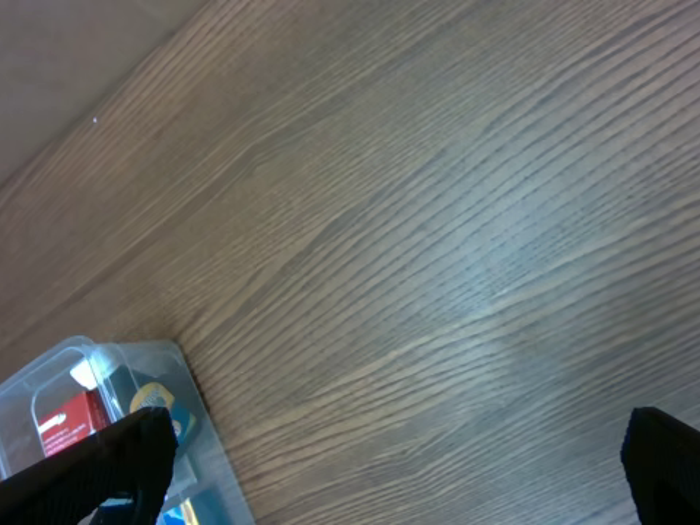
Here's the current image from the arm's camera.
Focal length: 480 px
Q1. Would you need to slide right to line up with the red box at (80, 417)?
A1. nope

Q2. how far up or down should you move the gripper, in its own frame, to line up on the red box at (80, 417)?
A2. 20.9 centimeters down

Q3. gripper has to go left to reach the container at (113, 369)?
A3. yep

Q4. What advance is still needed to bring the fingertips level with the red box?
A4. 22.6 centimeters

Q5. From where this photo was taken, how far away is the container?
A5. 37.6 centimeters

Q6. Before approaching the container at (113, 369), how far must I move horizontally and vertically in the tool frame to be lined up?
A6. 22.5 centimeters left / 16.4 centimeters down

